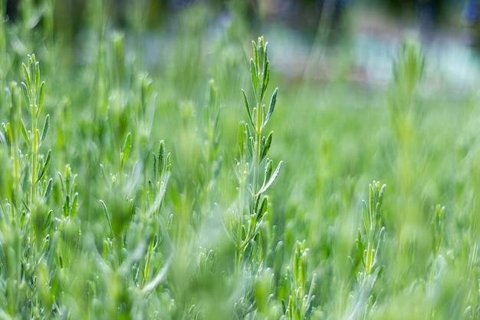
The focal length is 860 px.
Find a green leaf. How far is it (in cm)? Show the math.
Location: (265, 78)
Opposite edges: (262, 99), (266, 55)
Span in pixels = √((266 − 262)² + (99 − 55)²) = 44 px
Physical span ≈ 3.1 cm
Distance = focal length × physical span / span in pixels = 860 × 3.1 / 44 = 60.6 cm
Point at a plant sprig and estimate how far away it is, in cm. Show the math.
Location: (255, 150)
Opposite edges: (244, 258), (261, 37)
Span in pixels = √((261 − 244)² + (258 − 37)²) = 222 px
Physical span ≈ 15.9 cm
Distance = focal length × physical span / span in pixels = 860 × 15.9 / 222 = 61.6 cm
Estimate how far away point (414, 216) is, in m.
0.734
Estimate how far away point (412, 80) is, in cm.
79.1
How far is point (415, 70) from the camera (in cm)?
78.8
